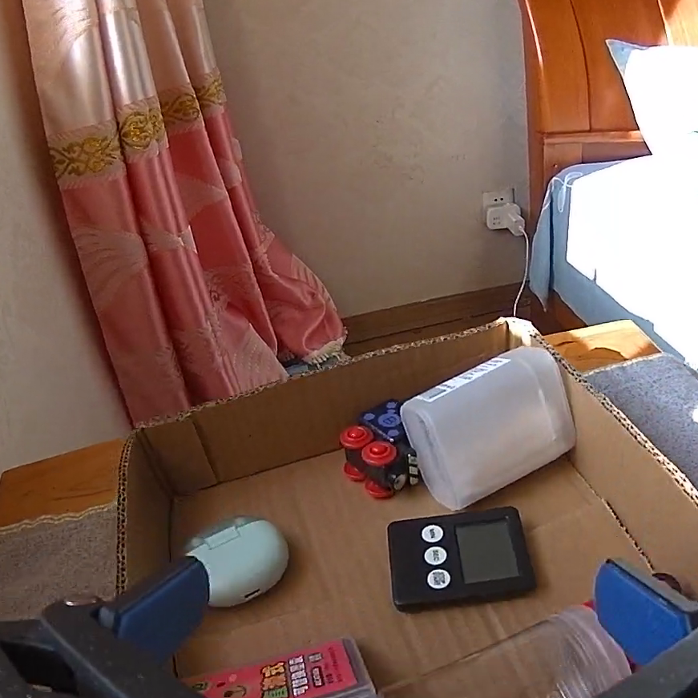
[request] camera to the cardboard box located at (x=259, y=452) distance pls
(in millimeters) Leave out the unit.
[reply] 370
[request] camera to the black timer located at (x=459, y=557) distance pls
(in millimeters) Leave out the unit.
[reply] 291
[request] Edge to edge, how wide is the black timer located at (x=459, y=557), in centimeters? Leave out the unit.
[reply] 6.9
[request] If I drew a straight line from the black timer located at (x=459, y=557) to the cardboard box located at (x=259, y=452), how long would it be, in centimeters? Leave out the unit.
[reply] 15.0
